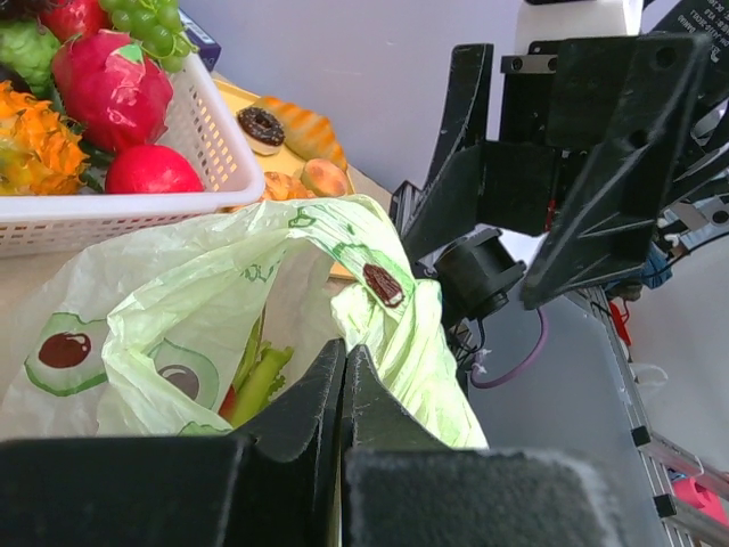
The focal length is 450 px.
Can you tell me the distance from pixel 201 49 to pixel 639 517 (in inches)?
34.67

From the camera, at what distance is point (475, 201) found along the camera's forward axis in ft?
0.837

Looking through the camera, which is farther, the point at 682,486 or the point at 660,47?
the point at 682,486

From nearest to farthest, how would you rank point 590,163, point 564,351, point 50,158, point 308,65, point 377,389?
point 377,389 → point 590,163 → point 50,158 → point 308,65 → point 564,351

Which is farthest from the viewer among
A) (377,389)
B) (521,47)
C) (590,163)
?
(521,47)

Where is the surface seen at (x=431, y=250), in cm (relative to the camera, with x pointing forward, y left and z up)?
(23.1, -3.1, 1.4)

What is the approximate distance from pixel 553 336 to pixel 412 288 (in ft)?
2.264

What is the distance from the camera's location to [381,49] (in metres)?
0.637

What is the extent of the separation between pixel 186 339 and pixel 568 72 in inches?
8.52

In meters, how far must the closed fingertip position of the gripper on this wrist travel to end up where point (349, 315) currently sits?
0.015

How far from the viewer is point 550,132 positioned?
0.731 feet

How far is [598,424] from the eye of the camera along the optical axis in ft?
2.328

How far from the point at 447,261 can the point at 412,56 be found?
0.335 metres

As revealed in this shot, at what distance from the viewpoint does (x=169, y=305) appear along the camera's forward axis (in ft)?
0.608

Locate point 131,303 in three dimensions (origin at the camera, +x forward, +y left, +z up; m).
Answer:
(0.177, 0.096, -0.011)

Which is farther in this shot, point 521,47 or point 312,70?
point 312,70

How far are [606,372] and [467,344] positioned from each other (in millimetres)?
417

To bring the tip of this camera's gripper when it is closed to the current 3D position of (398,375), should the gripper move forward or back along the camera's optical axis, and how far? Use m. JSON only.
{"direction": "forward", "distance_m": 0.021}

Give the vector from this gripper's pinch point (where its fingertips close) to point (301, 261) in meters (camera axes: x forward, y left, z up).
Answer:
(0.050, 0.023, 0.031)

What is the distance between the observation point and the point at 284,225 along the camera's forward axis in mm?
176

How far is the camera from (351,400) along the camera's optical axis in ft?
0.324

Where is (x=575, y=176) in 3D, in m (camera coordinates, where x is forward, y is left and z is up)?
(0.233, -0.108, 0.053)

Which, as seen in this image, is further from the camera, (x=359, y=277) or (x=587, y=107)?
(x=587, y=107)

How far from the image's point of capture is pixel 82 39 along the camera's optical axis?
0.375 meters

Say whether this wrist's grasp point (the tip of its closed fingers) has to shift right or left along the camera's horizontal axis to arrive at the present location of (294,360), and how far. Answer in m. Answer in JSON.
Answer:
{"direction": "left", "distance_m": 0.026}

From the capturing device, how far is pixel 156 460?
3.3 cm

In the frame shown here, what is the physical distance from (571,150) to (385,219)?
107mm
